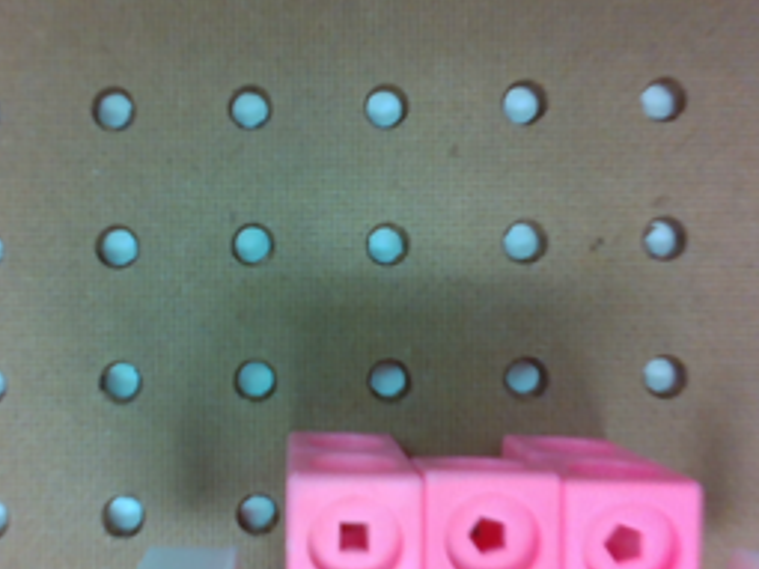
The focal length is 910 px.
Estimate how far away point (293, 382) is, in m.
0.17
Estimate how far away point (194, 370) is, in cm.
17.1
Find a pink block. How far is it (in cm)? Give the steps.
Pixel: (352, 484)
Endpoints: (287, 519), (421, 519)
Size in the image = 421 - 287 = 134 px
Actual size ~ 1.9 cm
Depth = focal length * actual size / size in the image = 910 * 1.9 / 134 = 12.9 cm
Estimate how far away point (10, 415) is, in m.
0.17
